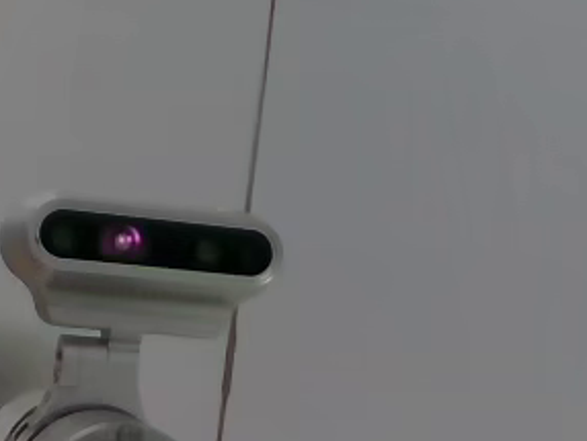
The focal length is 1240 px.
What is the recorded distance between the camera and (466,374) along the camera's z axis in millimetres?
876

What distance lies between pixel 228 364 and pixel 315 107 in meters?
0.18

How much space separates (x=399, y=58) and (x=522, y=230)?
14.6cm

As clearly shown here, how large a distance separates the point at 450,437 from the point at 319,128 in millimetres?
235

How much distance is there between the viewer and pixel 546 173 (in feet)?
2.89

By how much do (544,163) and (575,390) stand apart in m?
0.16

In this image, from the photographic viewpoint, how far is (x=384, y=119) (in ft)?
2.81

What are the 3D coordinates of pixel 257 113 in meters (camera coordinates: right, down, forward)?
(-0.024, -0.071, 0.841)

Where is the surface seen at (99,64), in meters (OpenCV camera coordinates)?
(-0.128, -0.103, 0.821)

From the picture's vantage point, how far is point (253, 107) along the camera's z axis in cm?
84.1

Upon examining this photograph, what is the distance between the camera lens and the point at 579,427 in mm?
892

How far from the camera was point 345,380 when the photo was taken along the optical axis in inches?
33.88

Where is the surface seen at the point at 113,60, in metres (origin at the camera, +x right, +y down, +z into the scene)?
(-0.118, -0.105, 0.823)

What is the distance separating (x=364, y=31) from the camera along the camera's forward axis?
853 millimetres

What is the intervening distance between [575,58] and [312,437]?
31.4cm

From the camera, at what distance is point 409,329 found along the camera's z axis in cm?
86.7

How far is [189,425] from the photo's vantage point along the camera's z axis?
2.763 ft

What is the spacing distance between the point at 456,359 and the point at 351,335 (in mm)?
76
